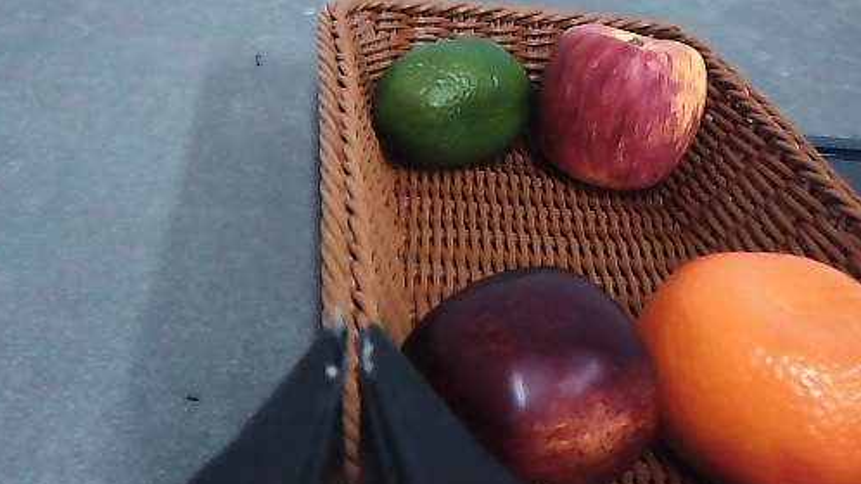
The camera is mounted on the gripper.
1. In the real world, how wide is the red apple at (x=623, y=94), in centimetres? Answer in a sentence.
For the red apple at (x=623, y=94), the width is 6.7 centimetres.
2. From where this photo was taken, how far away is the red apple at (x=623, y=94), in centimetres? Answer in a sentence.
The red apple at (x=623, y=94) appears at a camera distance of 32.8 centimetres.
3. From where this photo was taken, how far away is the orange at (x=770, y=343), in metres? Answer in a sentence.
From the viewpoint of this photo, the orange at (x=770, y=343) is 0.210 metres away.
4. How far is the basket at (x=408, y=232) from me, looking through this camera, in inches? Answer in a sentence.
The depth of the basket at (x=408, y=232) is 12.7 inches.
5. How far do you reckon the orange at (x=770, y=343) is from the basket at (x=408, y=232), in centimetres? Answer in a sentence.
The basket at (x=408, y=232) lies at a distance from the orange at (x=770, y=343) of about 14.6 centimetres.
